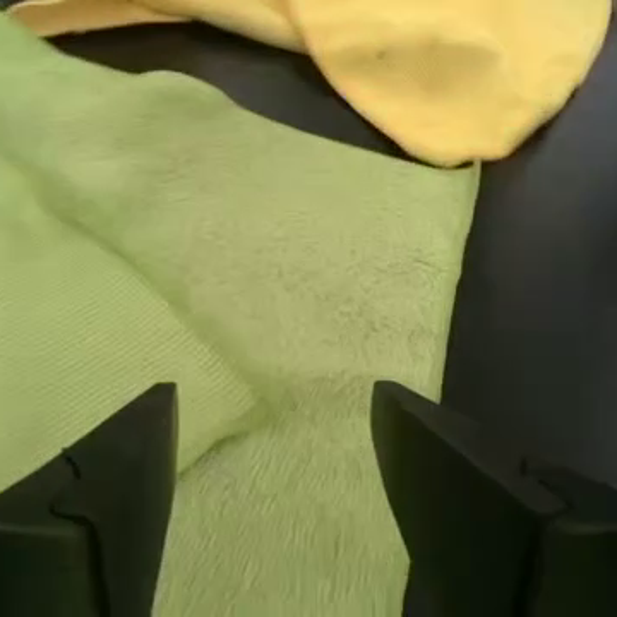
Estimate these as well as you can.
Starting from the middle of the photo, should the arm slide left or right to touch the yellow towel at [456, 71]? right
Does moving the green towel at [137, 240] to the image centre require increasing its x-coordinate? yes
